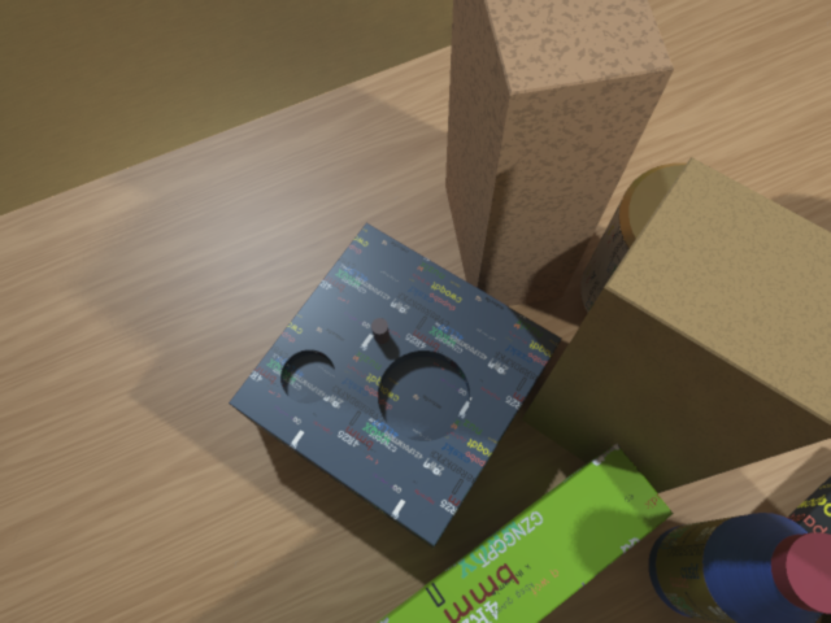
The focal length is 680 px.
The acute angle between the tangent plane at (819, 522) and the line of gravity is 90°.
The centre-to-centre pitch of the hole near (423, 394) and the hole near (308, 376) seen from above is 6.6 centimeters.
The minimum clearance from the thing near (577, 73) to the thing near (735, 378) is 3.4 centimeters.
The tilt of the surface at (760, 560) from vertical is 24°.
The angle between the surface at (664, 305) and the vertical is 90°.
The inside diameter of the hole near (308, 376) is 3.1 centimeters.
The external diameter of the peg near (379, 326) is 0.9 centimeters.
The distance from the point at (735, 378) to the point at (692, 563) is 15.6 centimeters.
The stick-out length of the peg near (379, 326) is 1.8 centimeters.
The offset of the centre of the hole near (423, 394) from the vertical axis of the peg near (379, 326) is 4.2 centimeters.
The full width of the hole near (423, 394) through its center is 5.2 centimeters.
